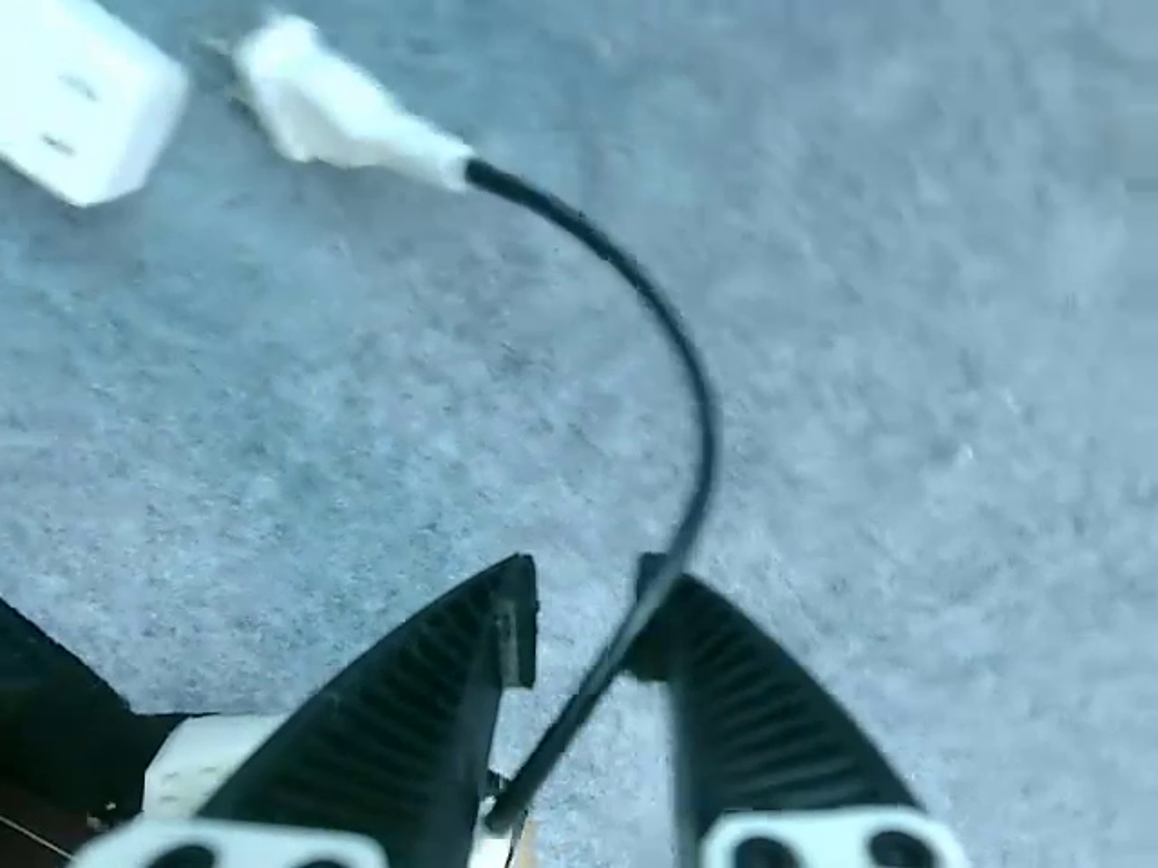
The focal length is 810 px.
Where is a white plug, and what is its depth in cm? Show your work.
Location: (322, 109)
Endpoints: (318, 160), (377, 82)
Span in pixels = √((377 − 318)² + (160 − 82)²) = 98 px
True span ≈ 2.0 cm
Distance from the camera = focal length × true span / span in pixels = 810 × 2.0 / 98 = 16.5 cm
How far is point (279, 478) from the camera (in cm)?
19.3
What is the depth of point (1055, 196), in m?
0.166
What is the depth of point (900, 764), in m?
0.236
